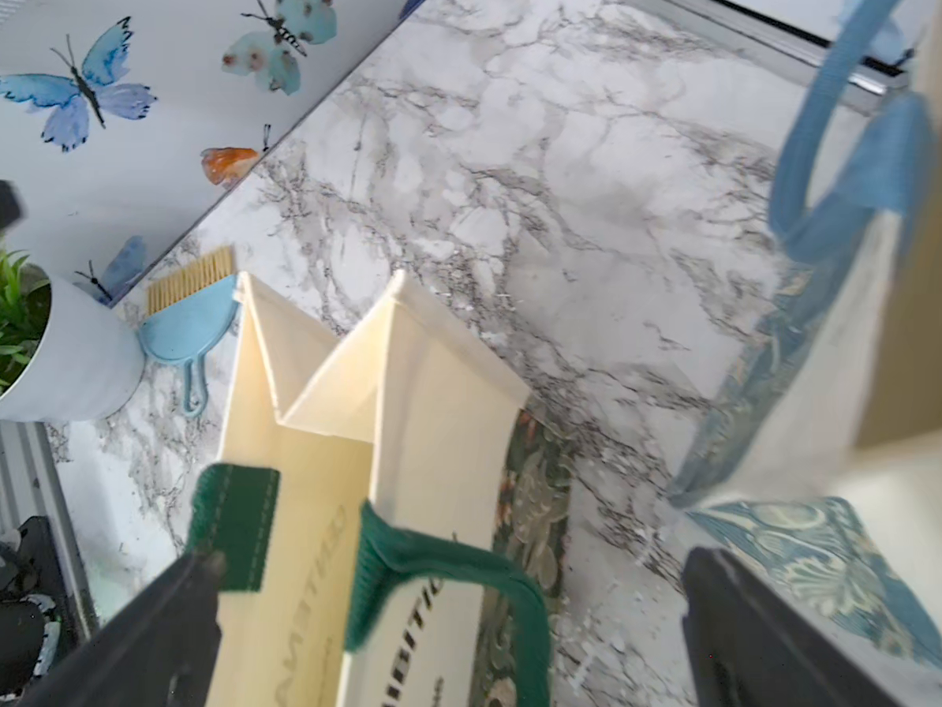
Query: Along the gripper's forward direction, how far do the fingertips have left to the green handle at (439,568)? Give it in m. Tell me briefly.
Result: 0.051m from the fingertips.
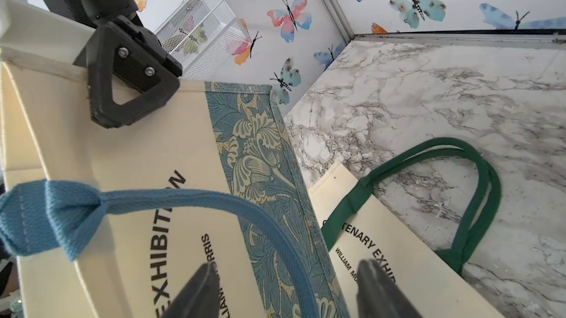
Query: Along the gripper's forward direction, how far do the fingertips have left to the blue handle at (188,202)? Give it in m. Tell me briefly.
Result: 0.064m from the fingertips.
